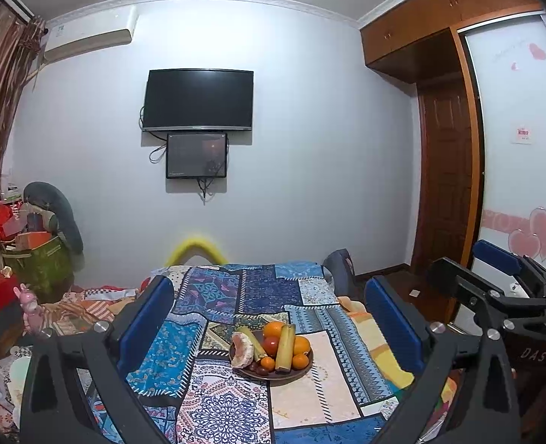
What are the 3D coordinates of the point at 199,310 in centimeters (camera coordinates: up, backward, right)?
(-25.5, -60.8, -21.0)

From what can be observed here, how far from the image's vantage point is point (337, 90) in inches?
62.95

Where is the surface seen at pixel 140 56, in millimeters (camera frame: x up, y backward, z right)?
(1148, -1113, -930)

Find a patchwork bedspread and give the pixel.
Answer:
[225, 413]

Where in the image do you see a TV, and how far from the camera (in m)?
(199, 100), 1.271 m

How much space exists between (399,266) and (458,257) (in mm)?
717

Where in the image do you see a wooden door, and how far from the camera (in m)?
(445, 179), 1.649 m

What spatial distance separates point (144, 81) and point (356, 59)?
174.8 centimetres

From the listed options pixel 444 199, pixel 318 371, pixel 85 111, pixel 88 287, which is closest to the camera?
pixel 318 371

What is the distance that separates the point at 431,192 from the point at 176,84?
2.305 meters

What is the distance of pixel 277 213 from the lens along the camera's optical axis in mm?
1650

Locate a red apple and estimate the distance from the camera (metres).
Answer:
(271, 344), 0.468 metres

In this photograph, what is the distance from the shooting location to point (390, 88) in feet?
5.763

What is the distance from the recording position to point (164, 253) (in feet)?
4.780

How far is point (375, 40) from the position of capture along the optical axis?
1.394 meters

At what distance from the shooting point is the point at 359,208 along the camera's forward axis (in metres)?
1.866

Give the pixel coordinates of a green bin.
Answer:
[38,266]

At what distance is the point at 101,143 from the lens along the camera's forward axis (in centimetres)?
117.3

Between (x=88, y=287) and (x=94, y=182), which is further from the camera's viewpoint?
(x=88, y=287)

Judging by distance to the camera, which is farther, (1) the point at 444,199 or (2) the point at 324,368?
(1) the point at 444,199

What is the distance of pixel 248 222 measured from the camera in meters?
1.601

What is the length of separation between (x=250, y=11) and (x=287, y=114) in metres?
0.958
